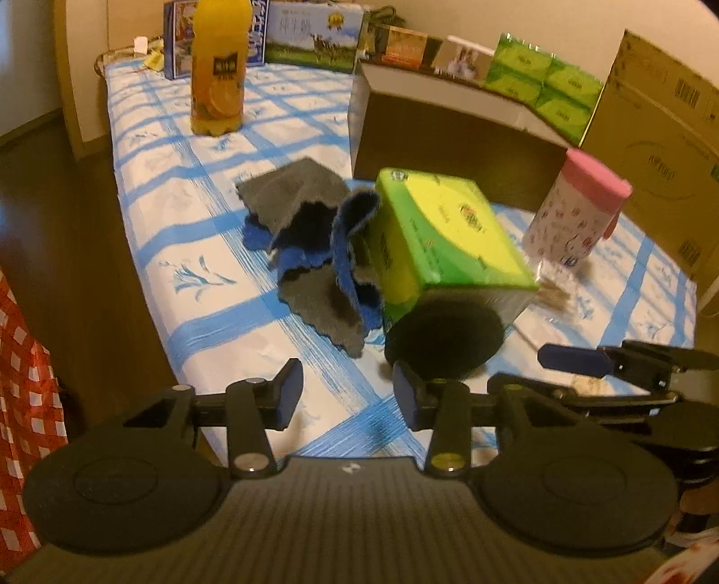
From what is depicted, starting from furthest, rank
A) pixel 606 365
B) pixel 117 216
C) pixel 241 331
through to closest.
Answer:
pixel 117 216 > pixel 241 331 > pixel 606 365

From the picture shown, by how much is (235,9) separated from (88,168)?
139.5cm

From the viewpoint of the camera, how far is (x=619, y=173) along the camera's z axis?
1.747 feet

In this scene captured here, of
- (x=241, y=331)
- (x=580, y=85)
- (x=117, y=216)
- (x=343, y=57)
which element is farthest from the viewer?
(x=117, y=216)

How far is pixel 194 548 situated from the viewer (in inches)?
1.34

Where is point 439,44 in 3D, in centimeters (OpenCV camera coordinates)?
(23.5, -63.2, 69.4)

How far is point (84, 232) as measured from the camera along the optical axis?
926 millimetres

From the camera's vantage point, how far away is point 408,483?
5.3cm

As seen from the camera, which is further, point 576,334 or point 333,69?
point 333,69

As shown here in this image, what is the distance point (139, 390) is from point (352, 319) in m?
0.691

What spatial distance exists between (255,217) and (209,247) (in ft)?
0.176

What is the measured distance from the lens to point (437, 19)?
117.7 cm

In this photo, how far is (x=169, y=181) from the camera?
13.58 inches

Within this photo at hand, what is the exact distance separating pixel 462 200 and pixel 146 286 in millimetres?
279

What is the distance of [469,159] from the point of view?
0.382 metres

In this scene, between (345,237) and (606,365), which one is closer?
(606,365)

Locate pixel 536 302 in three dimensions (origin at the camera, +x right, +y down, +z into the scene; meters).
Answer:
(0.193, 0.019, 0.308)

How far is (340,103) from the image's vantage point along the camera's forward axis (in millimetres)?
607

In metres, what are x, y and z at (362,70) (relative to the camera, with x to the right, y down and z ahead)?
(0.017, -0.307, 0.411)

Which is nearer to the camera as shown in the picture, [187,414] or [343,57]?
[187,414]

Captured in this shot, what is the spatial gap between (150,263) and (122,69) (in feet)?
3.310

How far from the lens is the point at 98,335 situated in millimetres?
712

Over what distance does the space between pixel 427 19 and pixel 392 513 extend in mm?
1803
